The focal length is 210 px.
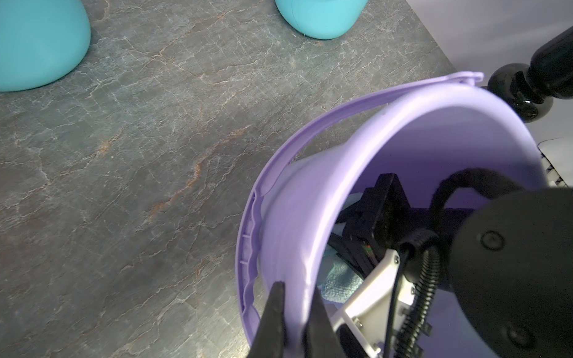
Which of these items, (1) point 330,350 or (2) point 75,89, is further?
(2) point 75,89

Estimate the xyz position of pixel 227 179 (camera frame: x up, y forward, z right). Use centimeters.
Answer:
(0.0, 28.6, -8.1)

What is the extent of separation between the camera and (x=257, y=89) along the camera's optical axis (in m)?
0.335

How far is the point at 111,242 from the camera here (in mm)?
238

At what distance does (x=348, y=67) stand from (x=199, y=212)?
357 millimetres

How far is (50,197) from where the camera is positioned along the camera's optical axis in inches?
9.28

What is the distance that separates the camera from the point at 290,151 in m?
0.145

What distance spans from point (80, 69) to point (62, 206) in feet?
0.571

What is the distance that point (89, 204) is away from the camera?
24.2 centimetres

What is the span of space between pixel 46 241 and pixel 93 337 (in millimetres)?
107

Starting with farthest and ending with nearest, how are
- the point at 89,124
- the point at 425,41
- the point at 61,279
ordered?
1. the point at 425,41
2. the point at 89,124
3. the point at 61,279

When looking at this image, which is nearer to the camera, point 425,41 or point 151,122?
point 151,122

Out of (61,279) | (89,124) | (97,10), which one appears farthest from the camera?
(97,10)

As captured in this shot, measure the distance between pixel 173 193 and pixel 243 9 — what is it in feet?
1.087

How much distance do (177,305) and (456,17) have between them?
753mm

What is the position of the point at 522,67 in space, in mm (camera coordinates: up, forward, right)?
(178, 345, 402)

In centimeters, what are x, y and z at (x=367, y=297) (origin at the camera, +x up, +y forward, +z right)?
(-7.4, 13.9, 5.4)

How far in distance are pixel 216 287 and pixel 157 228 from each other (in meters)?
0.097

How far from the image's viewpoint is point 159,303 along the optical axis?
0.233 meters

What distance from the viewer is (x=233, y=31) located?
355 mm

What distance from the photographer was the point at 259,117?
12.68 inches

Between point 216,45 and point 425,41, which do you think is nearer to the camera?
point 216,45

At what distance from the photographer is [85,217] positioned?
0.781 feet
